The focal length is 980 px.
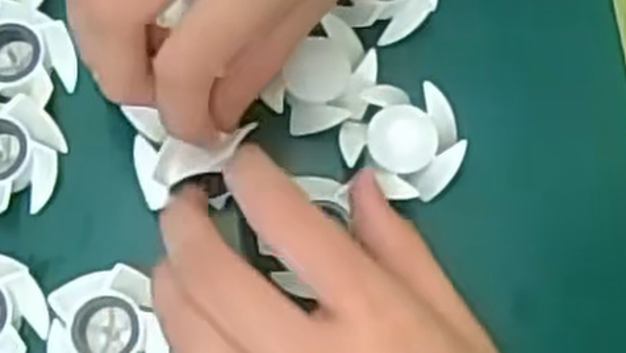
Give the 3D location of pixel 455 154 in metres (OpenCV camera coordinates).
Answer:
(0.049, -0.008, 0.342)

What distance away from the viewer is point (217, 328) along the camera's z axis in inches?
10.50

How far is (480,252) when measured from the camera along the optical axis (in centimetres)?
35.6

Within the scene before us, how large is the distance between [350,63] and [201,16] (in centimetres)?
9.2

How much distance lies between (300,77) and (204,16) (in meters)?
0.081

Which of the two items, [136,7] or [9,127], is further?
[9,127]

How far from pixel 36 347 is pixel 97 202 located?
55 mm

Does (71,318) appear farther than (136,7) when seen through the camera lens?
Yes

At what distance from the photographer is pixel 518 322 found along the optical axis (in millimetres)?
351

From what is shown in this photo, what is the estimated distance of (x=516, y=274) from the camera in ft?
1.172

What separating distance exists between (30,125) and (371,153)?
121 mm

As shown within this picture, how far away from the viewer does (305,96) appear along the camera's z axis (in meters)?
0.348

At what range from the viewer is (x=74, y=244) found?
350 mm

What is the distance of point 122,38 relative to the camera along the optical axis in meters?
0.279

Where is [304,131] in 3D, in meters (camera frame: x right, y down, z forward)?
(-0.003, -0.016, 0.353)

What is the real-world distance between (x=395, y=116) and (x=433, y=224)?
0.042 meters

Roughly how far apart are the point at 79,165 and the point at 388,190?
112mm

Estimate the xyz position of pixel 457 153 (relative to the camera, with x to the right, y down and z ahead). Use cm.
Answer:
(5.0, -0.8, 34.2)

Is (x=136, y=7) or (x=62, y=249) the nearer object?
(x=136, y=7)

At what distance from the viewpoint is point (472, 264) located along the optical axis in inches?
13.92

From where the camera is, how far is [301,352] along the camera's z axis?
0.858 ft
